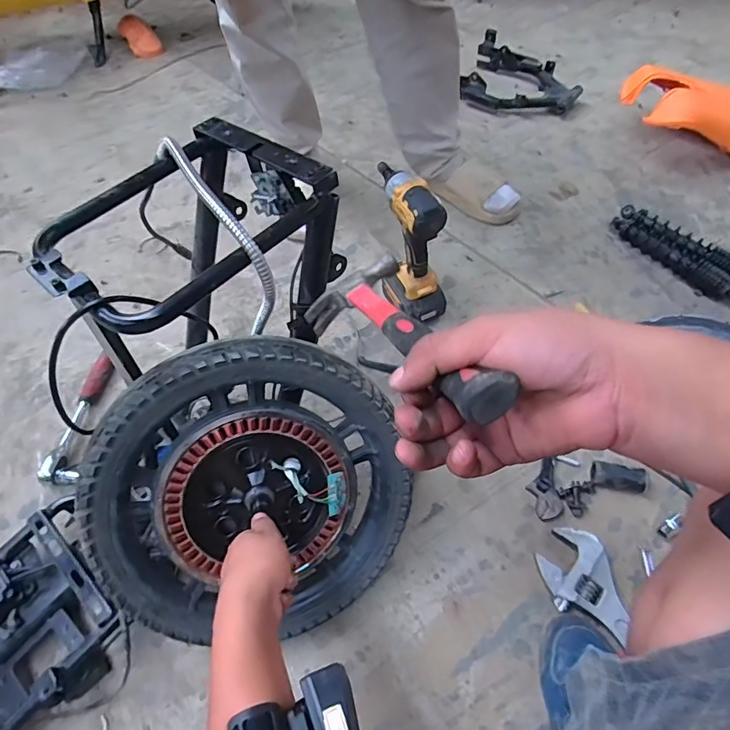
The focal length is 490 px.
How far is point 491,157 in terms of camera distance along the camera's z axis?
1158 mm

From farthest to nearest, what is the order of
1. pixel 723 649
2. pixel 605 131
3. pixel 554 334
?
pixel 605 131
pixel 723 649
pixel 554 334

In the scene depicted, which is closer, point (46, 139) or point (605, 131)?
point (605, 131)

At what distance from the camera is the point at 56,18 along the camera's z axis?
174.9 cm

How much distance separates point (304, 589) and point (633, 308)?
0.757 metres

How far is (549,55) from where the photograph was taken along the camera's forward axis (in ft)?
4.649

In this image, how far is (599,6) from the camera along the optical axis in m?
1.491

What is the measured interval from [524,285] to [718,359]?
2.516 ft

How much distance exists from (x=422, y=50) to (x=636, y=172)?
0.585 m

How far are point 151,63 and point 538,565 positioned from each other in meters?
1.773

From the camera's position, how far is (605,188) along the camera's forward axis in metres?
1.109

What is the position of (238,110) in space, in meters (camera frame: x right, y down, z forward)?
(-0.339, -0.685, 1.322)

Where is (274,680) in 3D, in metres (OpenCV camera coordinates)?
(-0.067, 0.233, 0.363)

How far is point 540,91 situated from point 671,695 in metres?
1.389

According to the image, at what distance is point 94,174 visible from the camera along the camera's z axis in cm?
124.4

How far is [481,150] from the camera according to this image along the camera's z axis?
1.160m

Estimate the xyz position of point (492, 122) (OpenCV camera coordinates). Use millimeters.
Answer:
(334, -633, 1286)

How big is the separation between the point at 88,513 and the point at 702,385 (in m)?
0.547

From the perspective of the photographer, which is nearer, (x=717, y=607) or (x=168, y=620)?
(x=717, y=607)

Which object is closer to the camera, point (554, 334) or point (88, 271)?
point (554, 334)

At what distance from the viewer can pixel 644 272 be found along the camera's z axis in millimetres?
957

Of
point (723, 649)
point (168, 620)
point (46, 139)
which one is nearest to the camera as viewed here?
point (723, 649)

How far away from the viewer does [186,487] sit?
55.7 centimetres
